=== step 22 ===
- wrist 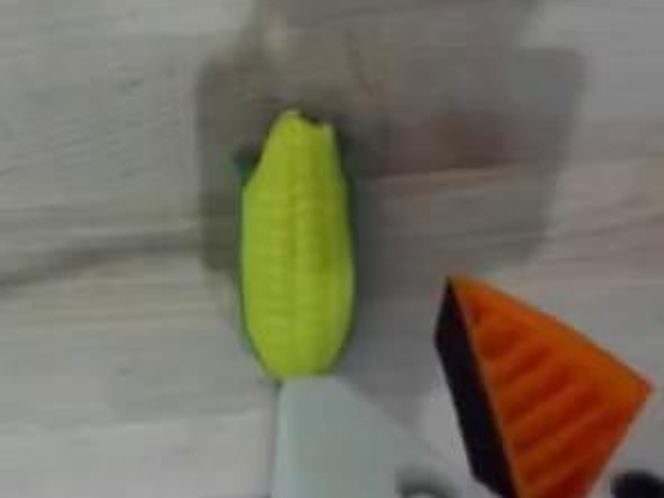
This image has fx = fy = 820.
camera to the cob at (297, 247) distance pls ~220 mm.
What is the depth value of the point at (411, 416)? ~289 mm.
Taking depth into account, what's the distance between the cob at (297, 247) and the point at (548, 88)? ~84 mm.
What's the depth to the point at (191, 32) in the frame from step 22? ~217 mm.
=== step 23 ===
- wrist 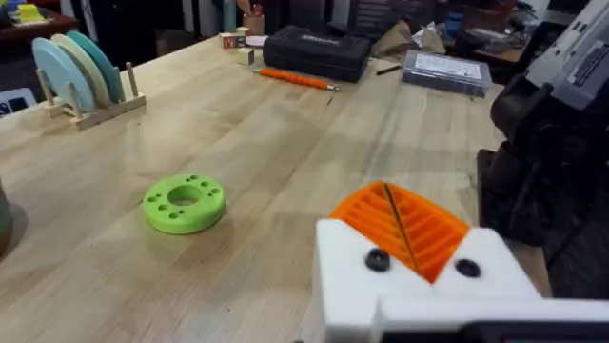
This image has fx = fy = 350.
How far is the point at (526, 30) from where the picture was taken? ~1429 mm.
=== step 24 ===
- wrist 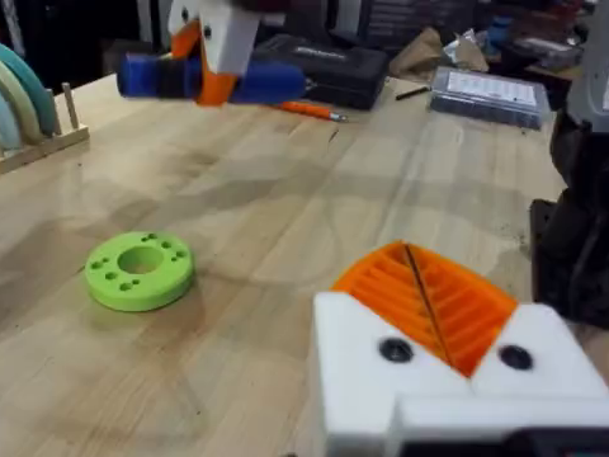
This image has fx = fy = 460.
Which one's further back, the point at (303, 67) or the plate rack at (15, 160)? The point at (303, 67).
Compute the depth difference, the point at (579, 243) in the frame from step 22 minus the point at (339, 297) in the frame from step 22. ~36 mm.
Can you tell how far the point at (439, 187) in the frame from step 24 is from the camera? ~594 mm.
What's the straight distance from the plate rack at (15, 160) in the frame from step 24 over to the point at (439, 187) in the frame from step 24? ~509 mm.
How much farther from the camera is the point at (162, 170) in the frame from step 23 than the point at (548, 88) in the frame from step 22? 221 mm.
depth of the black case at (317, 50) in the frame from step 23 ~763 mm.
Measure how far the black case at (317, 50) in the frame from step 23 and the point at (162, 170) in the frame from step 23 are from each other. ~460 mm.
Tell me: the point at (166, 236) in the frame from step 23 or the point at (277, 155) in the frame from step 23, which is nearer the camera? The point at (166, 236) in the frame from step 23.
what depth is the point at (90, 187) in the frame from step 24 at ~511 mm.
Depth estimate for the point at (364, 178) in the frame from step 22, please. ~244 mm.
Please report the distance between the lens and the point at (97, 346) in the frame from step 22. ~258 mm.
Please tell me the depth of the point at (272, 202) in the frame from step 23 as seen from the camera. ~427 mm.
